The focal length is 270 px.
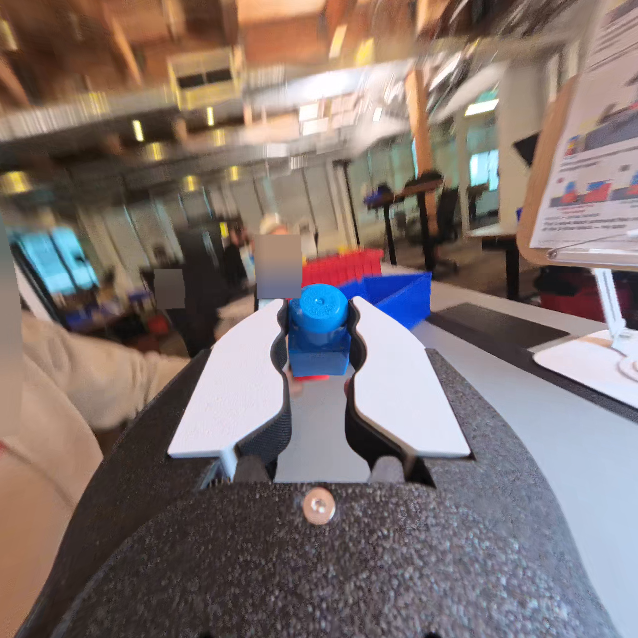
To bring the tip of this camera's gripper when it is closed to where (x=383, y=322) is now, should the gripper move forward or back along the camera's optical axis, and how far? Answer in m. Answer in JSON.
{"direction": "back", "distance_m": 0.036}

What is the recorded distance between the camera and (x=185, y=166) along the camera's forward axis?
4652 mm

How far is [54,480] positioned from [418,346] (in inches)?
14.46

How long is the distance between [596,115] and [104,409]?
742 millimetres

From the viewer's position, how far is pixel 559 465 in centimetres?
25.3

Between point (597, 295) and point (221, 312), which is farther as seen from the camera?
point (597, 295)

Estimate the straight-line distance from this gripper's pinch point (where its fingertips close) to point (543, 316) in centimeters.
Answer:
57.8

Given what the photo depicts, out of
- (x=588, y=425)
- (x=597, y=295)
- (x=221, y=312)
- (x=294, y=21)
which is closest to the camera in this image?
(x=588, y=425)

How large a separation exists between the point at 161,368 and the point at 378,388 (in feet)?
1.59

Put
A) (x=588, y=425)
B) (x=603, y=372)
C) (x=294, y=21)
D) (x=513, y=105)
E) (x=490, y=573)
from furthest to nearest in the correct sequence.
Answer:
(x=513, y=105), (x=294, y=21), (x=603, y=372), (x=588, y=425), (x=490, y=573)

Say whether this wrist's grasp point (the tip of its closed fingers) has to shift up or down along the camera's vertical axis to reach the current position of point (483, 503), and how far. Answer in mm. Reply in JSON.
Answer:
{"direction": "down", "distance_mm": 45}

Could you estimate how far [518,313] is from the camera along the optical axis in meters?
0.56

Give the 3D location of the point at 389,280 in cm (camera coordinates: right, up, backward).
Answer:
(18.8, 10.2, -71.3)

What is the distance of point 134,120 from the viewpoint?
3029 mm

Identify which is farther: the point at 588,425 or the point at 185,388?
the point at 588,425

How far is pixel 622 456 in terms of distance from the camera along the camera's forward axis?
0.25 m

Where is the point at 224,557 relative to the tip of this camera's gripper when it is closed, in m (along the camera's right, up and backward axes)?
(-0.015, -0.047, 0.101)

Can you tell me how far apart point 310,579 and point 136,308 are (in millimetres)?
4752

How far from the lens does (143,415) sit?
0.07 m

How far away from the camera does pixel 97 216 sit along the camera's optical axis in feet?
15.15

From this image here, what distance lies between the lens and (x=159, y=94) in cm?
288.6

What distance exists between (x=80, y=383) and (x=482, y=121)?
6496mm

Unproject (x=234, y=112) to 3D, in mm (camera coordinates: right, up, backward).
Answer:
(-1040, 2544, -3292)

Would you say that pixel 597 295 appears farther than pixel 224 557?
Yes

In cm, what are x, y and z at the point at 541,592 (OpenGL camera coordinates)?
(3.3, -4.1, -4.0)

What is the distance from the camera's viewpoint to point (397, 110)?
15.679 ft
